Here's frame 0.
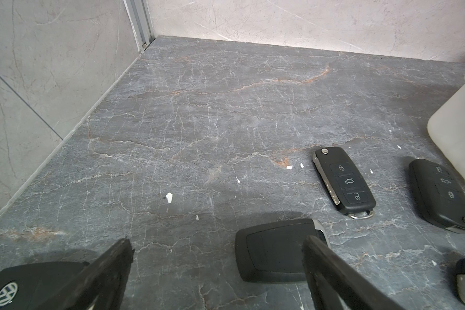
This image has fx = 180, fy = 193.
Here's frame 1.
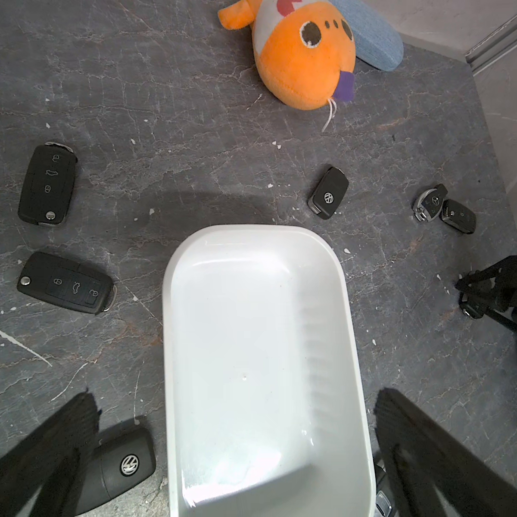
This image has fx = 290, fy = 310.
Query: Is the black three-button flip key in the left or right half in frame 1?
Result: left
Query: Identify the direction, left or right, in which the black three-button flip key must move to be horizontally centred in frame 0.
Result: left
